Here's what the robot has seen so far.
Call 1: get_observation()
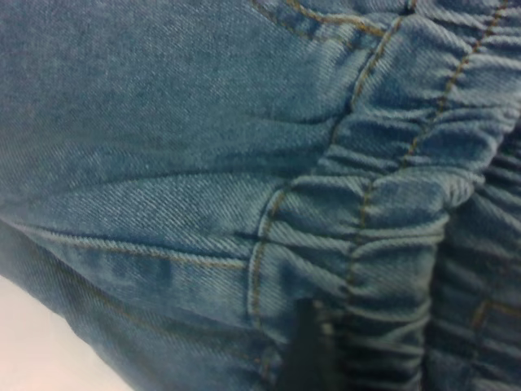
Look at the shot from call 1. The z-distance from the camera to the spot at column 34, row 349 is 18 centimeters.
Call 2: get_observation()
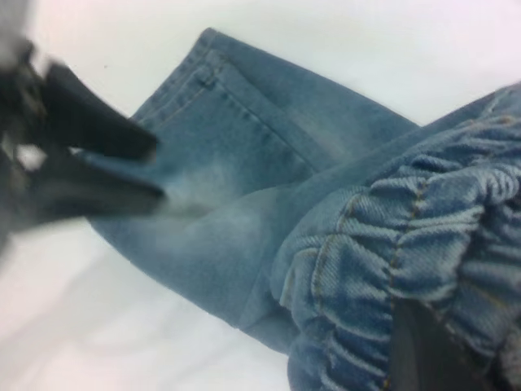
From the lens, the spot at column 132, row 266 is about 41 centimeters away.
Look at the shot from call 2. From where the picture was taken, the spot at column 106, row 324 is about 40 centimeters away.
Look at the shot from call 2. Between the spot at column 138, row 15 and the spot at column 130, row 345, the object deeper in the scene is the spot at column 138, row 15.
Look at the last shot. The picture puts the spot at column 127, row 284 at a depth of 40 centimeters.
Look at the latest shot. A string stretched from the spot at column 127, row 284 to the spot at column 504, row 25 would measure 33 centimeters.
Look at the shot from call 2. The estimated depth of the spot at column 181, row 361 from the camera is 35 centimeters.
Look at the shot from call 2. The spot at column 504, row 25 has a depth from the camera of 33 centimeters.
